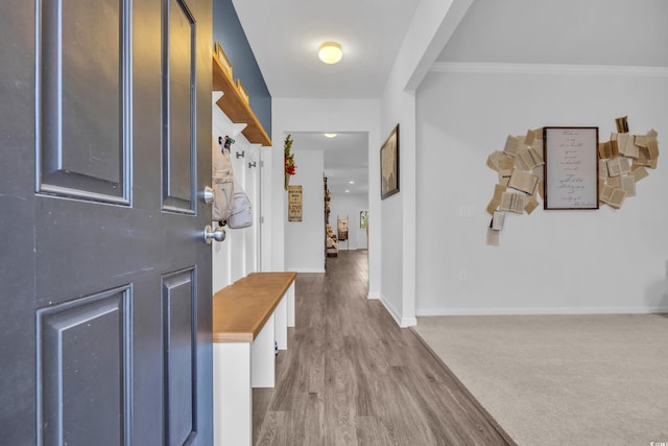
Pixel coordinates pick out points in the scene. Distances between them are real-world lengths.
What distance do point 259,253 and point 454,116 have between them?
97.9 inches

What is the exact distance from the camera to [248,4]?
2.48 m

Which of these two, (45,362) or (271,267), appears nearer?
(45,362)

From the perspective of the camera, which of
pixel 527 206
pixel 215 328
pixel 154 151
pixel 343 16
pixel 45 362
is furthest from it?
pixel 527 206

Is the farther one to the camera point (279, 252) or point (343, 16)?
point (279, 252)

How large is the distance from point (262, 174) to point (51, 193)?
12.2 ft

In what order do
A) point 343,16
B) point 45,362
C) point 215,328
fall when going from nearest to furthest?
point 45,362 → point 215,328 → point 343,16

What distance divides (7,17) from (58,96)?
0.10 m

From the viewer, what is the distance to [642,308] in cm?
342

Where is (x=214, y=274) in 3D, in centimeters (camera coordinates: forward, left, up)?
(204, 71, -31)

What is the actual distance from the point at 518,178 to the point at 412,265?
4.56 feet

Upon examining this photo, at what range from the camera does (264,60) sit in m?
3.30

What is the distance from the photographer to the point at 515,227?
3.36 metres

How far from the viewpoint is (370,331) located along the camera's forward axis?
2.85 metres

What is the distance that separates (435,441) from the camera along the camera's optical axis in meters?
1.38

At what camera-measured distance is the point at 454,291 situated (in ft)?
11.0

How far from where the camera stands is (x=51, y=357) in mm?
466

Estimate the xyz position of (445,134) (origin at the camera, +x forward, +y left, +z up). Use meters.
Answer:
(3.35, -1.09, 0.87)

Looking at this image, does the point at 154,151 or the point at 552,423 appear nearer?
the point at 154,151

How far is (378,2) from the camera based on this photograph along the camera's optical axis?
2443mm

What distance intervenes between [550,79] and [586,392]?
2957mm

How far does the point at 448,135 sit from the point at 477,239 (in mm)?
1062

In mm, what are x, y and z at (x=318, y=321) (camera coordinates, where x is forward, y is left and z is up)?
(3150, 140, -904)
